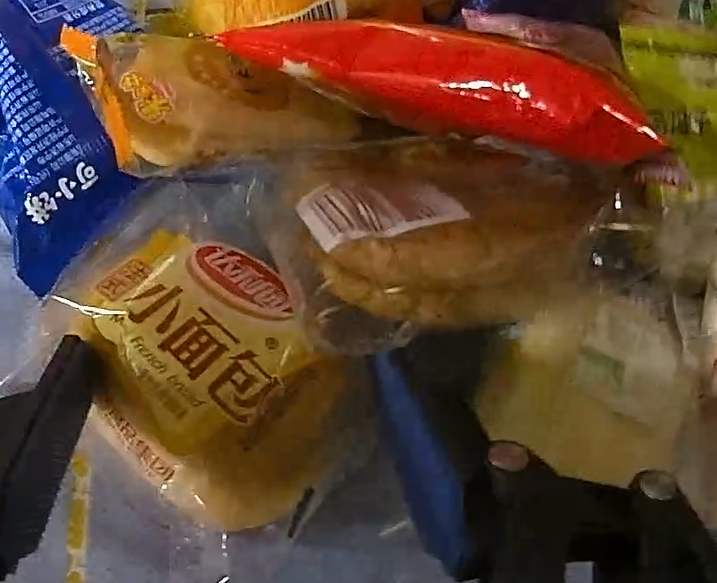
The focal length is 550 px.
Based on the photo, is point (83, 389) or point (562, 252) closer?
point (83, 389)

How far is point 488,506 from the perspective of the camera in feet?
0.254

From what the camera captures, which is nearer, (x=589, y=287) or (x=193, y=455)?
(x=193, y=455)

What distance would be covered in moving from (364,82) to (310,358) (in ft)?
0.183

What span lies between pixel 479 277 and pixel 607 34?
16.5 cm

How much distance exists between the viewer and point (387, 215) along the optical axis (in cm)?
10.8

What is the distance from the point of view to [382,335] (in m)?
0.108

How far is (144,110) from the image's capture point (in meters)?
0.109

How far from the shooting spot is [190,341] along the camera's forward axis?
0.103 metres

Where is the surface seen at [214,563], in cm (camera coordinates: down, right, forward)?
(7.0, -3.2, 12.3)

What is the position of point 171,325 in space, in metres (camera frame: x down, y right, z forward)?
(0.007, -0.037, 0.103)

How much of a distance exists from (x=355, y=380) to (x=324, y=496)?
0.040 meters

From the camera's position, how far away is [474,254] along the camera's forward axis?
0.109 m

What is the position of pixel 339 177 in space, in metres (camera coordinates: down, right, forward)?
(-0.024, -0.004, 0.113)

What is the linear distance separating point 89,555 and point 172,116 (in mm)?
112

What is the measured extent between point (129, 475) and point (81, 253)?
0.063 meters

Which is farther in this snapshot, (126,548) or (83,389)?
(126,548)

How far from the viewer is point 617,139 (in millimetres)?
98

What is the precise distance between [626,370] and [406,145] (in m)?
0.076

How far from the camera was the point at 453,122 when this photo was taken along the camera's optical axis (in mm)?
105

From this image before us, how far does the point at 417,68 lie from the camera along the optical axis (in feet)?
0.328
